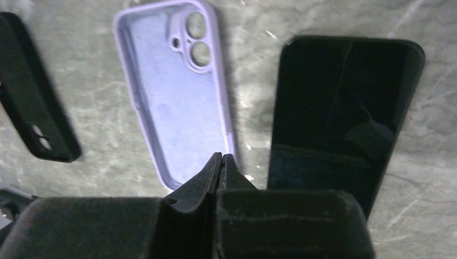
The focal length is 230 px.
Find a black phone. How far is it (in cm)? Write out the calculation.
Position in the image: (348, 79)
Edge pixels: (276, 97), (399, 132)
Size in the image = sqrt((399 - 276)^2 + (132 - 97)^2) = 128 px
Actual size ≈ 7.3 cm
Distance from the camera = focal length * actual size / size in the image = 230 * 7.3 / 128 = 13.1 cm
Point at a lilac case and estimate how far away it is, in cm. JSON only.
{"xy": [177, 88], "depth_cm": 17.5}
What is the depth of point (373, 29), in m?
0.119
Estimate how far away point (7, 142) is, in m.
0.310
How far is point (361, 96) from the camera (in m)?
0.131
